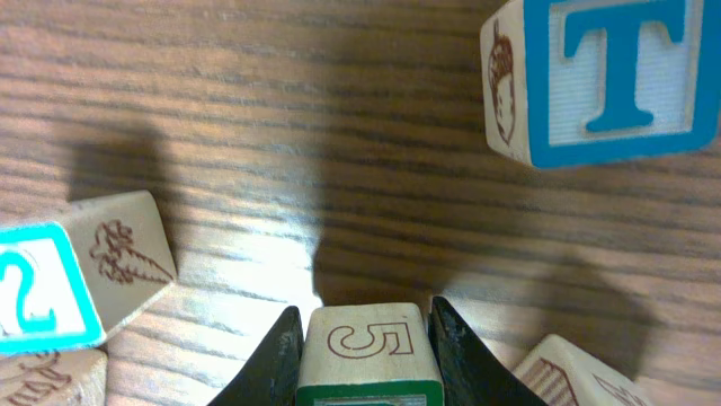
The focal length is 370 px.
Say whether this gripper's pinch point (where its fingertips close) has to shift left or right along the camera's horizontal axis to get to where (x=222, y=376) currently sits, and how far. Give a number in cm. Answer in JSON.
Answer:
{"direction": "left", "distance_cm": 4.4}

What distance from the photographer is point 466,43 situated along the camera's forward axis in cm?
8.8

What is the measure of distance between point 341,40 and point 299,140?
0.027 metres

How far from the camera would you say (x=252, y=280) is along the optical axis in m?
0.109

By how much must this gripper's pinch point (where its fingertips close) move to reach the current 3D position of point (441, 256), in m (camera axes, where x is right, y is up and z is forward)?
(0.024, 0.019, 0.007)

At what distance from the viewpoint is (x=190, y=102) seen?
0.320 feet

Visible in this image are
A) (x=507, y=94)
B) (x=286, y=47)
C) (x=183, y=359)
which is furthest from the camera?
(x=183, y=359)

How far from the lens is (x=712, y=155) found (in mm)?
89

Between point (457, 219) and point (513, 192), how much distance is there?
0.016 meters

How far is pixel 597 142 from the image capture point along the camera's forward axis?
0.062 metres

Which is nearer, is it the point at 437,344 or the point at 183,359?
the point at 437,344

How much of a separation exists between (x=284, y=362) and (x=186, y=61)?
0.078 meters

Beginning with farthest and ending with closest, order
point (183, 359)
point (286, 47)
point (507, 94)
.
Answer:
1. point (183, 359)
2. point (286, 47)
3. point (507, 94)

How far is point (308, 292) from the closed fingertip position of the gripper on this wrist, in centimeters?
2.1

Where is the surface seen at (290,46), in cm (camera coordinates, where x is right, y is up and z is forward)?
(-1.7, 3.9, 9.2)

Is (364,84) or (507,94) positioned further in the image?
(364,84)

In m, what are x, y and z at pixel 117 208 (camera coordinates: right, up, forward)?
(-0.061, -0.002, 0.092)

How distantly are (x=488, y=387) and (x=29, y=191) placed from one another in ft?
0.440

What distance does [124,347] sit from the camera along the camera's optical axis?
0.395ft

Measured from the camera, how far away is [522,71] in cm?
6.1

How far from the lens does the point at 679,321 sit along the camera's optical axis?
0.328 ft

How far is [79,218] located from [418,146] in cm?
8.2

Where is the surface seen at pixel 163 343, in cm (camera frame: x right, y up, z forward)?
(-6.3, -4.6, 11.8)

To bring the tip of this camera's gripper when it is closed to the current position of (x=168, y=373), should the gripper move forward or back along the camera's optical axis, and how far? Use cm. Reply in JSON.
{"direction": "forward", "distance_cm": 2.7}

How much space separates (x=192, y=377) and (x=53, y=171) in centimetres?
7.7

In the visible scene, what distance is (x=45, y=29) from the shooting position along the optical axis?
0.317ft
